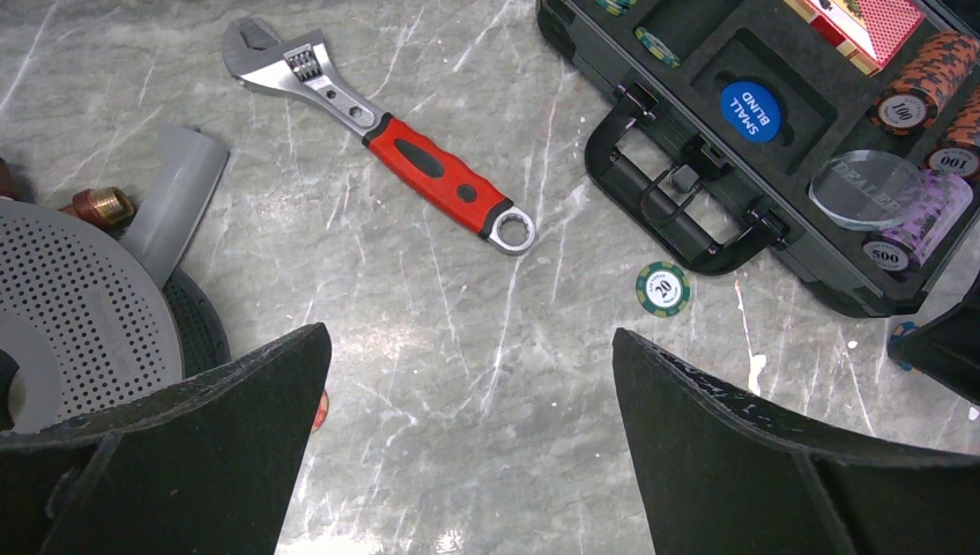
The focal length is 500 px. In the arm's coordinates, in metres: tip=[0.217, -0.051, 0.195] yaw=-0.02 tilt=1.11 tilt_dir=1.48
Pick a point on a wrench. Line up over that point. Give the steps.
Wrench: pixel (439, 176)
Going straight down, the gripper lands at: (439, 367)
Error right in the image ≈ -0.006 m
Error up in the image ≈ 0.126 m
Image right, in the arm's axes = (cos(yaw), sin(yaw)) = (cos(-0.02), sin(-0.02)) = (1.000, -0.020)
Image up, in the arm's axes = (-sin(yaw), cos(yaw)) = (0.020, 1.000)
Move = error right * image right + error up * image up = -0.006 * (1.000, -0.020) + 0.126 * (0.020, 1.000) = (-0.003, 0.126) m
New position = tip + move = (0.217, -0.051) + (-0.003, 0.126) = (0.214, 0.075) m
Length of the move = sqrt((-0.003)^2 + 0.126^2) = 0.126 m
Lined up before moving (within 0.02 m)? 0.126 >= 0.02, so no
